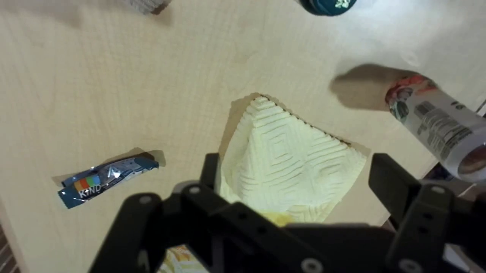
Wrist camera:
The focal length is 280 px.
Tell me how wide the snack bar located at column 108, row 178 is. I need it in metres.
Just about 0.040 m.
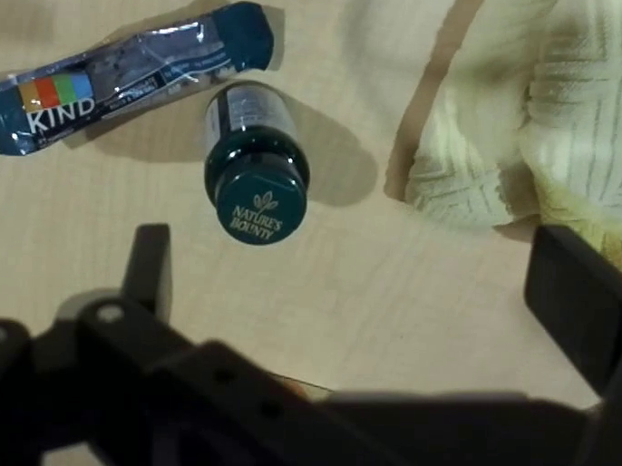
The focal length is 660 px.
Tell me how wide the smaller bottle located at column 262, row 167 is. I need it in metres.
Just about 0.047 m.
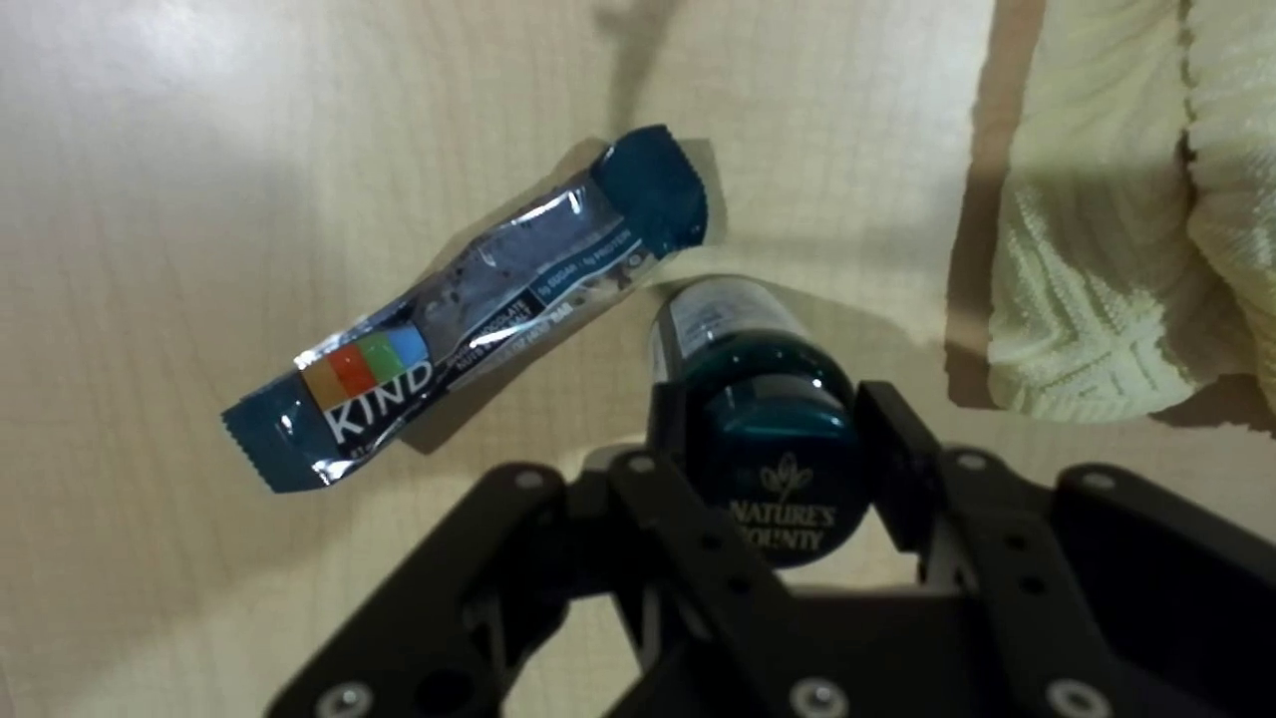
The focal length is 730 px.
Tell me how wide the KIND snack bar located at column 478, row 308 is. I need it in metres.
Just about 0.036 m.
